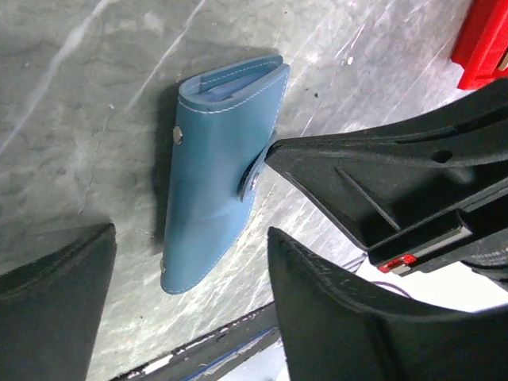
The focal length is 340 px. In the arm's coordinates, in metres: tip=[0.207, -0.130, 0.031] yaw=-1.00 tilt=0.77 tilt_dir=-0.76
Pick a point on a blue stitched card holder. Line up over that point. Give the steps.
Blue stitched card holder: pixel (231, 97)
Going straight down, the gripper lands at: (177, 222)
Offset right in the image ≈ 0.029 m
Offset up in the image ≈ 0.051 m
Image right, in the arm's axes = (cos(yaw), sin(yaw)) = (cos(-1.00), sin(-1.00)) = (0.540, -0.841)
Image up, in the arm's axes = (-sin(yaw), cos(yaw)) = (0.841, 0.540)
Move = offset right · image right + offset up · image up = 0.029 · (0.540, -0.841) + 0.051 · (0.841, 0.540) = (0.059, 0.003) m
Goal = tip + move = (0.207, -0.130) + (0.059, 0.003) = (0.266, -0.127) m
Distance to move = √(0.059² + 0.003²) = 0.059 m
Lined up already (within 0.02 m)? 0.059 ≥ 0.02, so no
